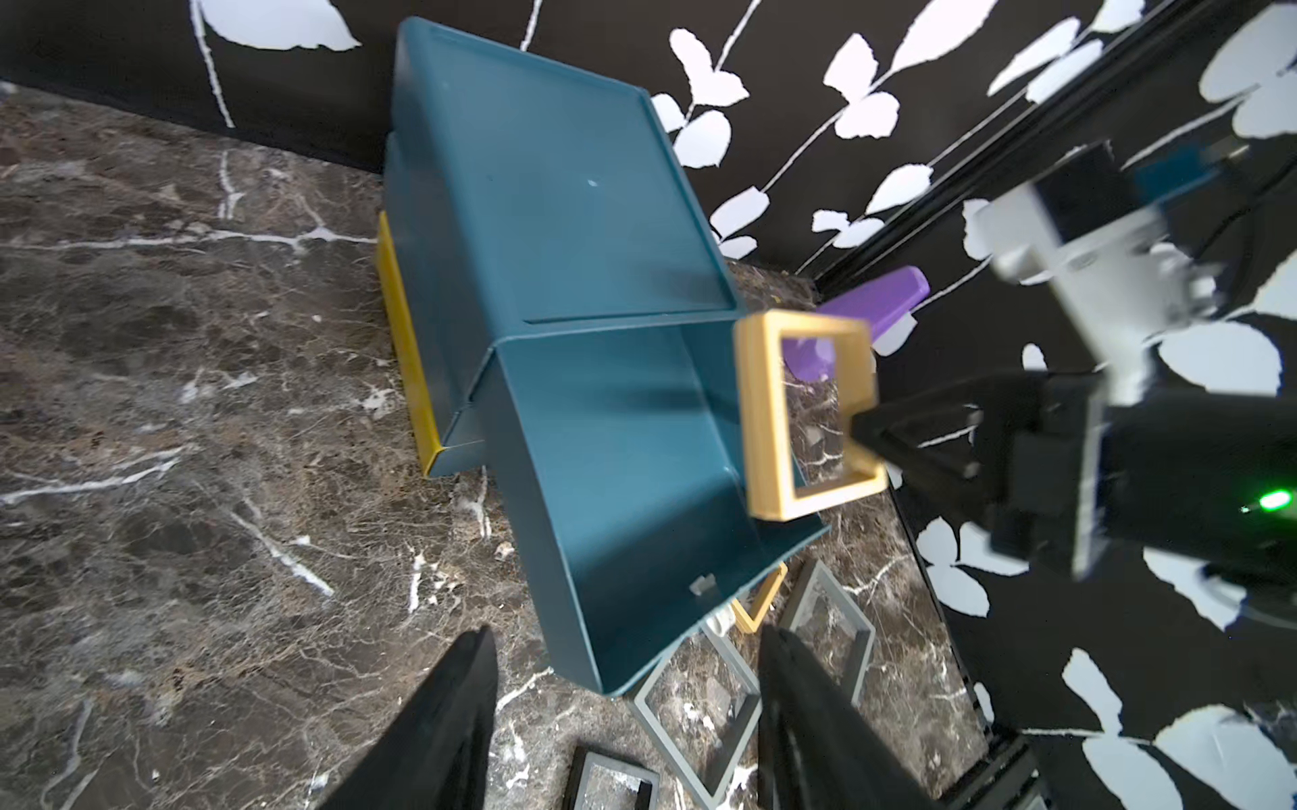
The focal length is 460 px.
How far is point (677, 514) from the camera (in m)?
0.314
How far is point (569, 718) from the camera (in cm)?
36.4
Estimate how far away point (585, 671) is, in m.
0.204
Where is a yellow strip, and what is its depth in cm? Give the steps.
Pixel: (416, 403)
Edges: (379, 232), (433, 461)
Size in the image = √((433 − 379)² + (461 − 232)²) = 235 px
True size ≈ 19.4 cm
Depth = focal length × true size ÷ size in the image = 460 × 19.4 ÷ 235 = 38.0 cm
